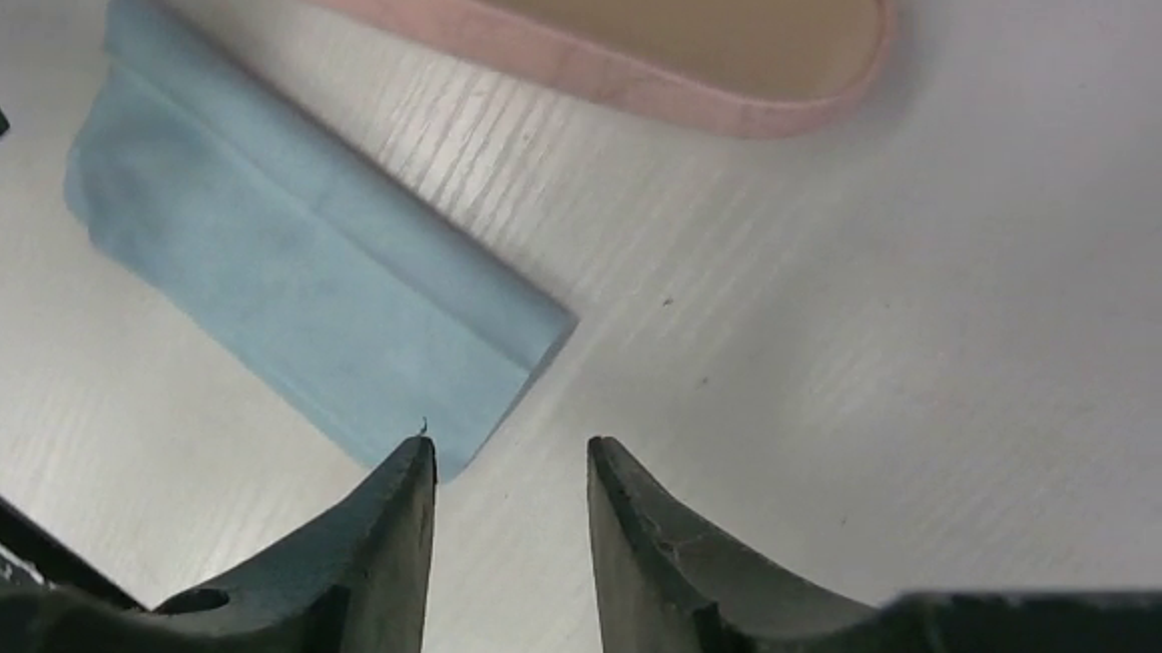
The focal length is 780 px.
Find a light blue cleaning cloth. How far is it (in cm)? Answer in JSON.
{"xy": [385, 325], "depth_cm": 19.9}
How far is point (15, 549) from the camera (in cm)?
25.2
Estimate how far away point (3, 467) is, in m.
0.247
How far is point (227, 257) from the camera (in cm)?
20.7
